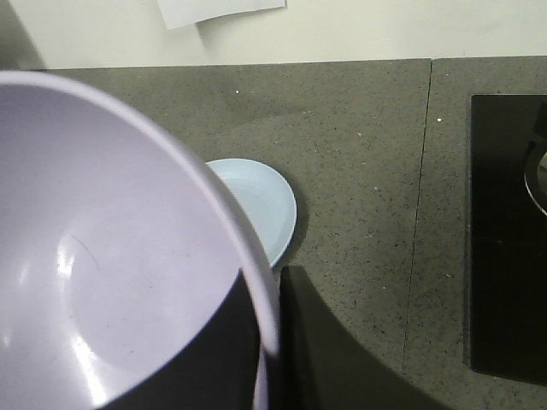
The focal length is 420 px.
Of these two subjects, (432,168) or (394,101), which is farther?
(394,101)

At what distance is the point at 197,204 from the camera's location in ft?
0.456

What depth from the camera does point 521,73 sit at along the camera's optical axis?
0.643 metres

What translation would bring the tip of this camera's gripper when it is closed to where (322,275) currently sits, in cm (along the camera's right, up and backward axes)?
(5.7, -6.9, -37.6)

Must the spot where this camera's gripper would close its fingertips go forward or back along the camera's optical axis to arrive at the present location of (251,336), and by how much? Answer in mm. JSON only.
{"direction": "back", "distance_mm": 40}

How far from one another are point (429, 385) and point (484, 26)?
534 mm

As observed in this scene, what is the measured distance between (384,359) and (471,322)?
94 mm

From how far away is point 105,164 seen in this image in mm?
148

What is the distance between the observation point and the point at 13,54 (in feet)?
3.283

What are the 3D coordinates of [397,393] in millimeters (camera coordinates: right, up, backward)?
(18, -30, -62)

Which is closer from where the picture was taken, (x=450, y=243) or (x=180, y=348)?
(x=180, y=348)

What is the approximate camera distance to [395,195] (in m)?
0.549

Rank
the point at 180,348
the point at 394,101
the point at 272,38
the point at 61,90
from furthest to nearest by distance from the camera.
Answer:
the point at 272,38 > the point at 394,101 > the point at 180,348 > the point at 61,90

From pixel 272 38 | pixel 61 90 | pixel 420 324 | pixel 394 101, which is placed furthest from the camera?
pixel 272 38

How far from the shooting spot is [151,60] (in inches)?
35.31

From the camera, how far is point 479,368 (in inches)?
15.52

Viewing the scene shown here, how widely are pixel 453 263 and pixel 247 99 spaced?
1.479 ft

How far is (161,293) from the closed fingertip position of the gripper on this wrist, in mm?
56

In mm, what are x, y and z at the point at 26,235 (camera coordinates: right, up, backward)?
(-93, -16, -160)

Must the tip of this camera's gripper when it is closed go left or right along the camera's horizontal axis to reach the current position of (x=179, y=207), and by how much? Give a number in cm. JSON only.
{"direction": "left", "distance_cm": 3.3}

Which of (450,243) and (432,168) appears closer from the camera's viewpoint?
(450,243)

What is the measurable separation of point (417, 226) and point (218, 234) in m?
0.420

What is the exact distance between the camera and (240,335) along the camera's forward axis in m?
0.080

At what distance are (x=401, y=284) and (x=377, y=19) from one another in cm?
44.5

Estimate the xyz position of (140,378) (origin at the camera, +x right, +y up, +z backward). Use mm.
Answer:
(-49, -69, -156)

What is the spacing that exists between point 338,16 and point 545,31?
12.19 inches

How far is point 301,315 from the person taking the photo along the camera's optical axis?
0.088 metres
